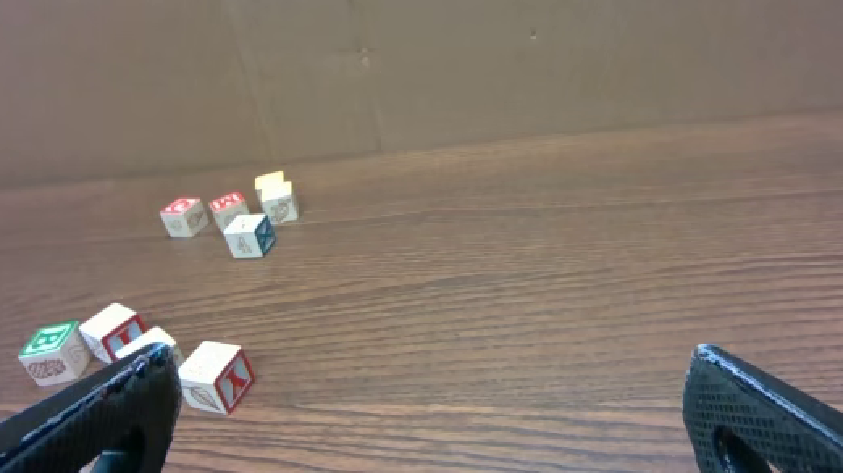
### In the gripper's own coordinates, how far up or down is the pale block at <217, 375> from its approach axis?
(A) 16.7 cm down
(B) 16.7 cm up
A

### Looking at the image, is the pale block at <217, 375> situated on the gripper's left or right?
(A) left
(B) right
A

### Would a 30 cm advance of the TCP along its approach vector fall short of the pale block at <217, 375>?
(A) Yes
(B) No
B

